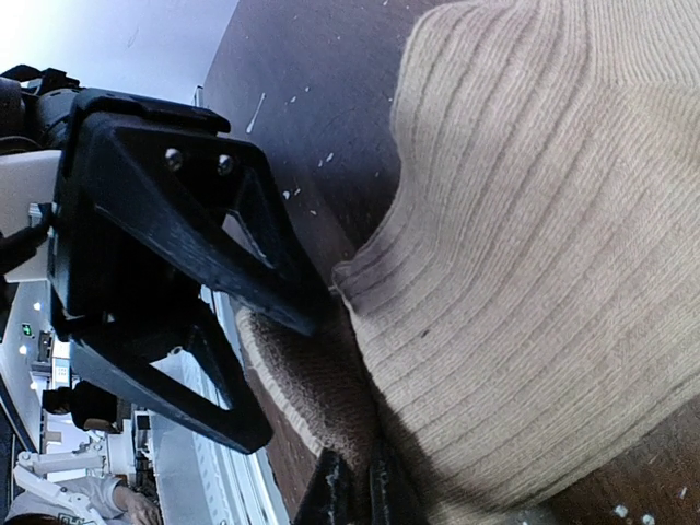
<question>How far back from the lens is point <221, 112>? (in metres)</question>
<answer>Around 0.330 metres.</answer>
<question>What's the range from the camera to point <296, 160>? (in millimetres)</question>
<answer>Close to 170 millimetres.</answer>
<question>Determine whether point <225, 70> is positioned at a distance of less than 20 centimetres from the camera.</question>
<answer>Nope.</answer>
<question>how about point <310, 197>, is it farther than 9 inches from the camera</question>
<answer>Nope.</answer>
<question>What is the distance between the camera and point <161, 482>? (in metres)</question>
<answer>Close to 0.463 metres.</answer>
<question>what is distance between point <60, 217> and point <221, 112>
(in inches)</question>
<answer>10.6 inches</answer>
